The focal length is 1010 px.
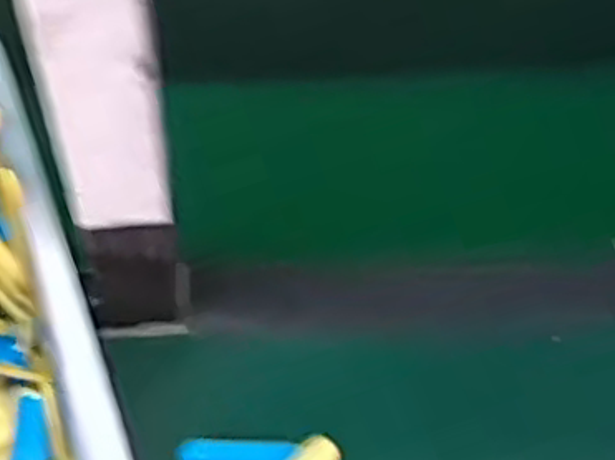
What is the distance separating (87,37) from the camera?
0.36m

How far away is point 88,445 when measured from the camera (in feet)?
1.41

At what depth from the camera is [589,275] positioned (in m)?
0.55

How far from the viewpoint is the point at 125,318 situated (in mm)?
531

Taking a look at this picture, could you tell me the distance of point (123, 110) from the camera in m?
0.39

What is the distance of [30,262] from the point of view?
0.48m

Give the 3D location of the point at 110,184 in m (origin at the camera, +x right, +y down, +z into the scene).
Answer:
(-0.084, -0.019, 0.428)

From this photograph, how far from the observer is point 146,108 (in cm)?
39.6

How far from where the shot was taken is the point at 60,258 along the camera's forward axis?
46.7 centimetres

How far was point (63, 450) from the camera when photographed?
45.3cm
